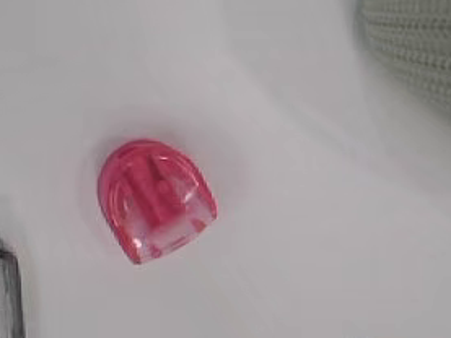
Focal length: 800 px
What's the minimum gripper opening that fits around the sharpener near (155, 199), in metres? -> Looks like 0.037 m.
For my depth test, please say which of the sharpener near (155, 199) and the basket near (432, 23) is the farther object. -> The sharpener is farther.
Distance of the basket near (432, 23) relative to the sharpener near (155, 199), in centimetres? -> I get 10.7 cm.
